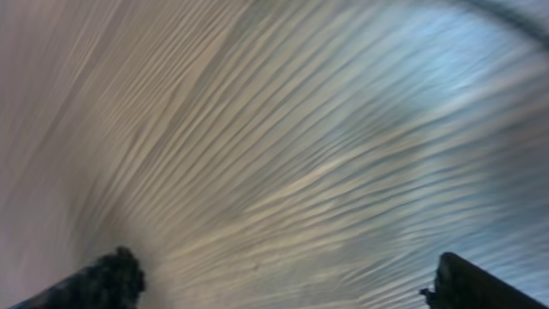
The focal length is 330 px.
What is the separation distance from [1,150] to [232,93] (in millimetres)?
467

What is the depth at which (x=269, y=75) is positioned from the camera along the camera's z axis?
22.7 cm

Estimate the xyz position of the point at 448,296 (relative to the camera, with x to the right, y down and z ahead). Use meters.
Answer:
(0.047, 0.038, 0.086)

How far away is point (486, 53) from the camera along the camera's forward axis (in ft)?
0.509

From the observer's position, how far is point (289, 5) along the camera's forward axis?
207 mm

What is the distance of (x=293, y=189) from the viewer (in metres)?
0.237

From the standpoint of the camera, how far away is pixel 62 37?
35.8cm

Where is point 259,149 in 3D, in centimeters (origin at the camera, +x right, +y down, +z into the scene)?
(-1.1, -0.3, 24.6)

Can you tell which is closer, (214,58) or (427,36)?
(427,36)

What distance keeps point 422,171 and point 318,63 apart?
0.091m

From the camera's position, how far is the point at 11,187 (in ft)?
1.728

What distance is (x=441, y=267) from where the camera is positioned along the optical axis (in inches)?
3.59

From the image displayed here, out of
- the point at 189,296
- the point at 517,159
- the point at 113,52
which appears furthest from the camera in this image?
the point at 189,296

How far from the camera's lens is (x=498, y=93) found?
15.6 cm

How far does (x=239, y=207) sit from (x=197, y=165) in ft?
0.174

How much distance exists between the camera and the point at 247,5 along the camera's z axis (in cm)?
22.4

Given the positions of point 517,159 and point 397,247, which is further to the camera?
point 397,247

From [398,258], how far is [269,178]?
10.4cm

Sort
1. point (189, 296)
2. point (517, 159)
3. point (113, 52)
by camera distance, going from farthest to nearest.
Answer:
point (189, 296), point (113, 52), point (517, 159)

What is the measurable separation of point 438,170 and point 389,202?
36 millimetres

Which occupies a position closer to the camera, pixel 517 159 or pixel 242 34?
pixel 517 159

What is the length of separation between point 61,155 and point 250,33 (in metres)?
0.322

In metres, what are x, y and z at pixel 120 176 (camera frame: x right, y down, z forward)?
(-0.162, 0.023, 0.355)
